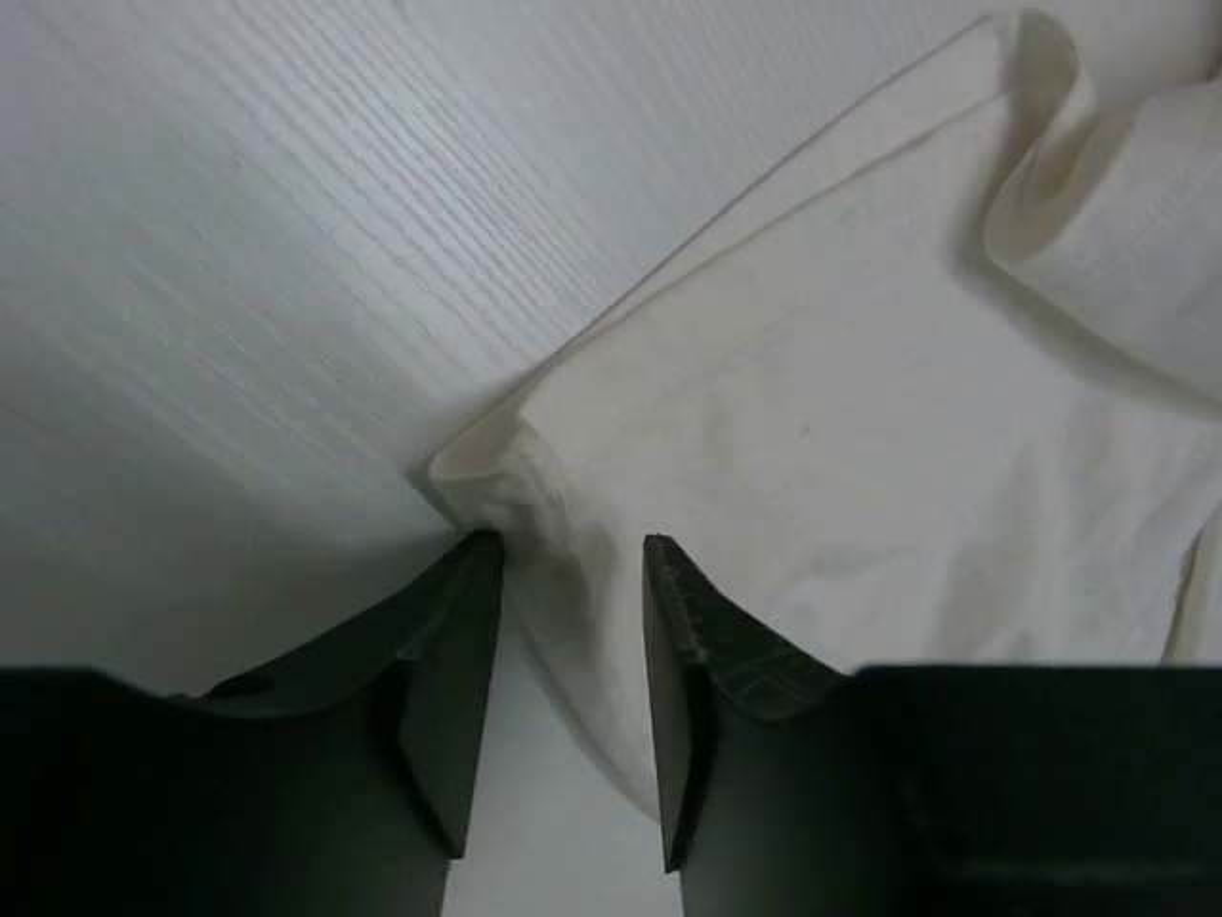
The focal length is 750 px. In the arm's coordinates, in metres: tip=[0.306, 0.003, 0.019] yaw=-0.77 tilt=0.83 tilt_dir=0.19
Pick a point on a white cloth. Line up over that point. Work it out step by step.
White cloth: at (892, 447)
Going straight down, the gripper lands at: (559, 544)
Gap right in the picture: about 0.103 m
Gap up in the picture: about 0.009 m
Picture right, in the arm's axes = (cos(yaw), sin(yaw)) = (cos(-0.77), sin(-0.77)) = (0.718, -0.696)
Picture up, in the arm's axes = (-sin(yaw), cos(yaw)) = (0.696, 0.718)
Move = gap right * picture right + gap up * picture up = 0.103 * (0.718, -0.696) + 0.009 * (0.696, 0.718) = (0.080, -0.065) m
Goal = tip + move = (0.306, 0.003) + (0.080, -0.065) = (0.386, -0.062) m
Distance to move = sqrt(0.080^2 + (-0.065)^2) = 0.103 m
Lined up before the move (within 0.02 m)? 0.103 >= 0.02, so no
